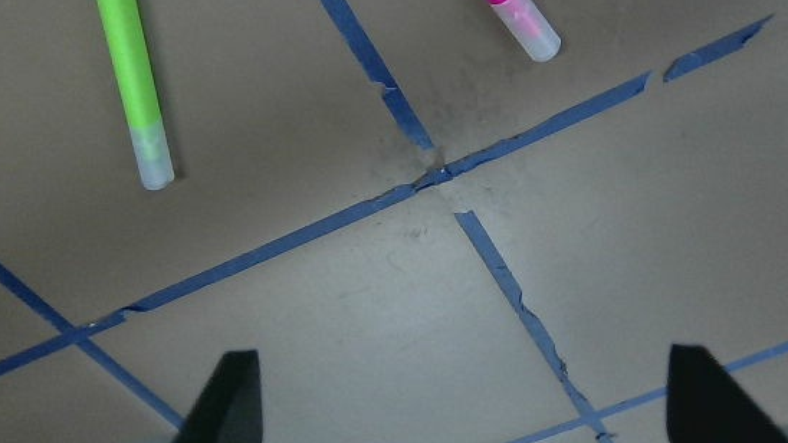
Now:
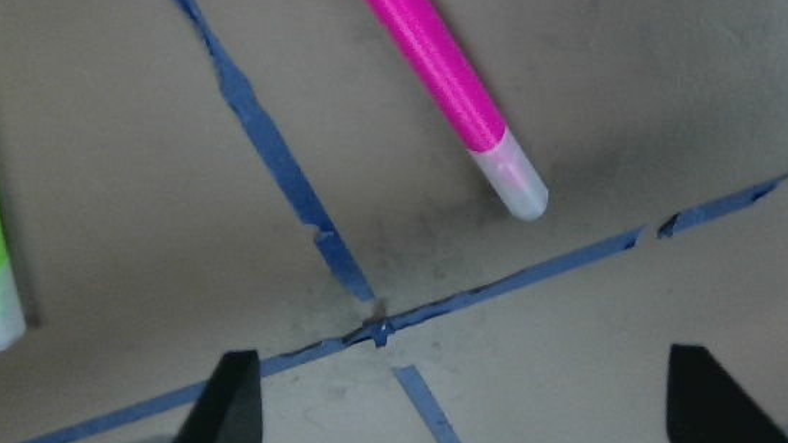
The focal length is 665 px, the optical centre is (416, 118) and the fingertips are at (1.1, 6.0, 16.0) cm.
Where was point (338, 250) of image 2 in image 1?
[401, 104]
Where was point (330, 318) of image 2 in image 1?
[400, 166]
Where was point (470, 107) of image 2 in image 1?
out of view
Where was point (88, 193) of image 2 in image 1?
[215, 63]
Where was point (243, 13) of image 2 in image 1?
out of view
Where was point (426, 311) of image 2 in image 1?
[476, 158]
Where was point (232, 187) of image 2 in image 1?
[316, 52]
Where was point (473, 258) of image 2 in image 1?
[509, 107]
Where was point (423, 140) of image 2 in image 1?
[457, 3]
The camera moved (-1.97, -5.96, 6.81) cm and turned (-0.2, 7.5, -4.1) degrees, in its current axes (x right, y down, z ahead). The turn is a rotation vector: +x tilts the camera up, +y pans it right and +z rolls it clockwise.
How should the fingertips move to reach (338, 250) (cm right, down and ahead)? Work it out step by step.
Same point in image 1: (401, 104)
Lens distortion: small
Without the rotation = (401, 104) rotated by (0.2, -7.5, 4.1) degrees = (314, 97)
Parallax in y = 97 - 250 = -153 px
Pixels from centre = 97 - 118 = -21 px
Depth = (focal length * move down - pixels from centre * move ahead) / parallax = (665 * (-5.96) - (-21) * 6.81) / (-153) = (-3963.4 - (-143.01)) / (-153) = -3820.39 / (-153) = 25.0 cm
Right of the camera = (x - centre x) * depth / focal length = (338 - 416) * 25.0 / 665 = -2.9 cm
Down from the camera = (y - centre y) * depth / focal length = (250 - 118) * 25.0 / 665 = 5.0 cm
From the fingertips = (right, down, depth) - fingertips = (-2.9, 5.0, 25.0) - (1.1, 6.0, 16.0) = (-4.0, -1.0, 9.0) cm
Is that point where the fingertips would close? no
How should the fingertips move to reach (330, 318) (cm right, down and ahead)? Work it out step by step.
Same point in image 1: (400, 166)
Lens distortion: small
Without the rotation = (400, 166) rotated by (0.2, -7.5, 4.1) degrees = (309, 160)
Parallax in y = 160 - 318 = -158 px
Pixels from centre = 160 - 118 = 42 px
Depth = (focal length * move down - pixels from centre * move ahead) / parallax = (665 * (-5.96) - 42 * 6.81) / (-158) = (-3963.4 - 286.02) / (-158) = -4249.42 / (-158) = 26.9 cm
Right of the camera = (x - centre x) * depth / focal length = (330 - 416) * 26.9 / 665 = -3.5 cm
Down from the camera = (y - centre y) * depth / focal length = (318 - 118) * 26.9 / 665 = 8.1 cm
From the fingertips = (right, down, depth) - fingertips = (-3.5, 8.1, 26.9) - (1.1, 6.0, 16.0) = (-4.6, 2.1, 10.9) cm
Is that point where the fingertips would close? no
